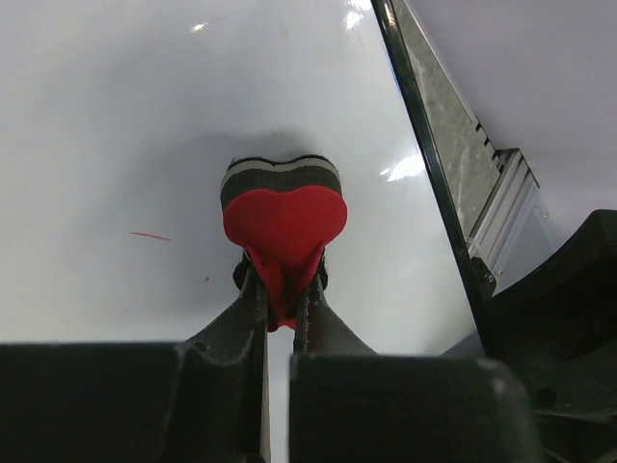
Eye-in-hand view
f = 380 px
Q: Can you measure the surface at (423, 77) to the surface at (411, 154)?
A: Approximately 396 millimetres
Q: How far back from the lens is the surface at (281, 183)?
A: Approximately 102 millimetres
Q: How far back from the lens is the surface at (510, 292)?
A: Approximately 172 millimetres
Q: Say the depth of the surface at (461, 144).
A: Approximately 552 millimetres
Q: What is the distance between the surface at (461, 144) and the surface at (559, 264), measured point to point?
A: Approximately 440 millimetres
Q: How far is the surface at (411, 154) from where the picture was taken?
A: Approximately 162 millimetres
Q: Tell me: the surface at (423, 77) or the surface at (447, 217), which is nearer the camera?
A: The surface at (447, 217)
